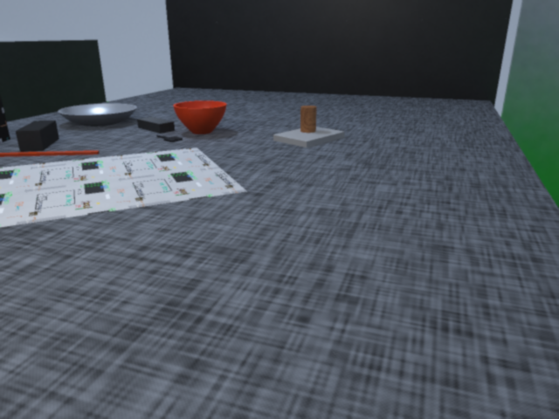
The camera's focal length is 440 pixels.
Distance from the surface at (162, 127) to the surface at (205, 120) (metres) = 0.085
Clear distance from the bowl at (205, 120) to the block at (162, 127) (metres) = 0.017
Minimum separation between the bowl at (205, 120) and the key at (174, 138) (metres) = 0.028
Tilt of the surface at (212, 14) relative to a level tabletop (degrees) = 90
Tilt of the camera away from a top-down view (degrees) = 68
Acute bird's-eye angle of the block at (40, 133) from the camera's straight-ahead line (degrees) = 9
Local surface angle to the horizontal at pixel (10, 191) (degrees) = 0
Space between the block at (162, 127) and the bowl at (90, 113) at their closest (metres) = 0.029
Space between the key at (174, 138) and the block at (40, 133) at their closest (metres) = 0.149
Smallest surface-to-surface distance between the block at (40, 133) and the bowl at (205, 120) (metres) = 0.179
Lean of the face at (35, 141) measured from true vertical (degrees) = 0
